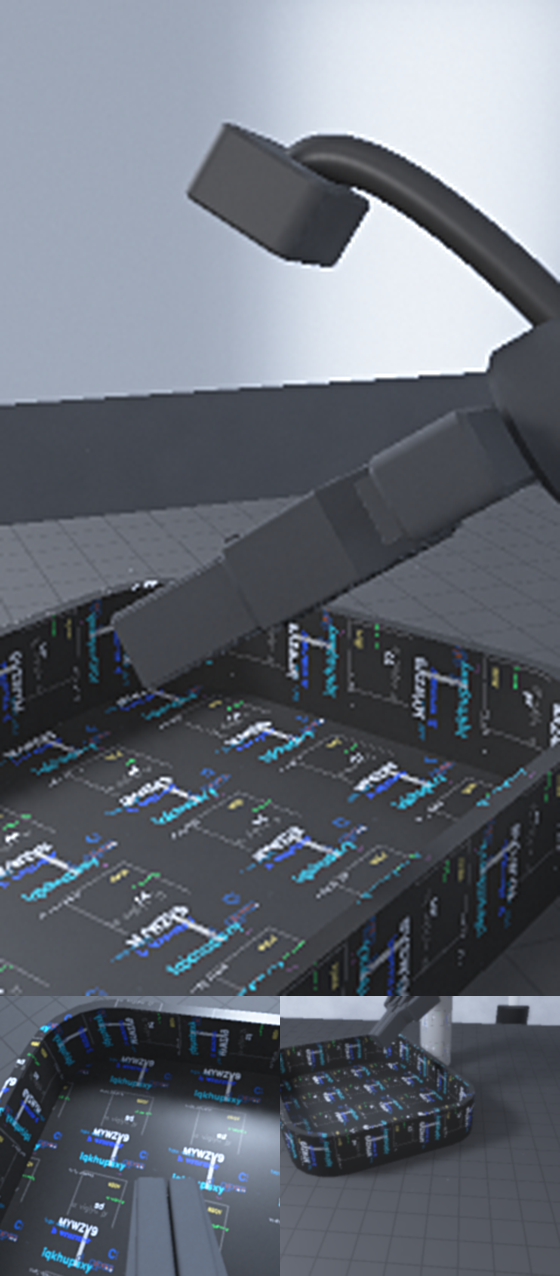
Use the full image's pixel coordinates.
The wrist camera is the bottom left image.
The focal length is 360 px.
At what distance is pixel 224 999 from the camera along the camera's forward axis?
304 mm

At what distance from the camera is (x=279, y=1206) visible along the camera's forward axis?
0.725 ft

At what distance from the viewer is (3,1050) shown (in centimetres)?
31.6

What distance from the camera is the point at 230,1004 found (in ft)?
0.988

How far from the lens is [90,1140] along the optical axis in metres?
0.260

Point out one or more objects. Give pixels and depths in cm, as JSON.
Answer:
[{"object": "bin", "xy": [213, 1114], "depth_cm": 25.5}]

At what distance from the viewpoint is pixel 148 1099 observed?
268mm

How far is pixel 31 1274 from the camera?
22.5cm
